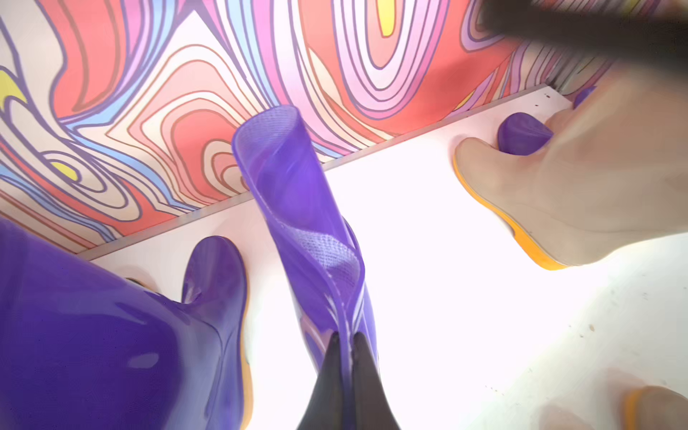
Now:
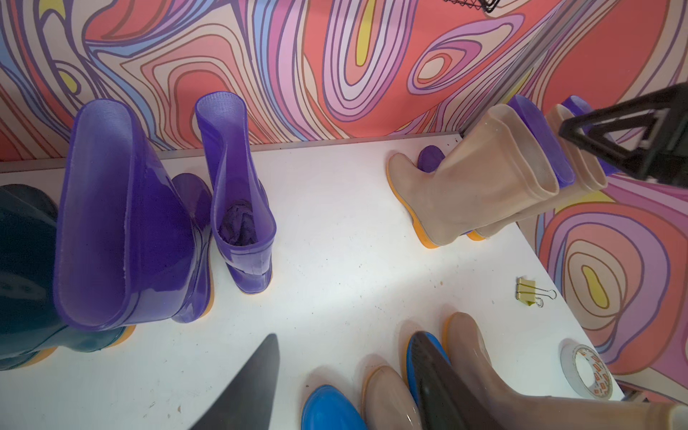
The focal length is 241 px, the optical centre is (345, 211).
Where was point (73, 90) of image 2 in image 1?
[74, 178]
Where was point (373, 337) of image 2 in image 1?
out of view
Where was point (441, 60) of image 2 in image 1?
out of view
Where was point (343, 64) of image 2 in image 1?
[364, 43]
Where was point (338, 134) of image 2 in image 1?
[378, 137]
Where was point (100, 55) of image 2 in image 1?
[81, 131]
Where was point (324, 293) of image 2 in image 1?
[400, 374]
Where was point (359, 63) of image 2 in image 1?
[387, 33]
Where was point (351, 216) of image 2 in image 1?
[418, 245]
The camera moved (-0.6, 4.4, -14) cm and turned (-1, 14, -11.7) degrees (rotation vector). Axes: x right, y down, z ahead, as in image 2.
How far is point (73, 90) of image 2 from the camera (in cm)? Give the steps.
Same point in image 1: (74, 178)
Lens distortion: small, but non-square pixels can throw off triangulation
Depth by eye ≈ 37.4 cm
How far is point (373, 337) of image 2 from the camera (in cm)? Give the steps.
Same point in image 1: out of view, so can't triangulate
Depth by eye ≈ 43.4 cm
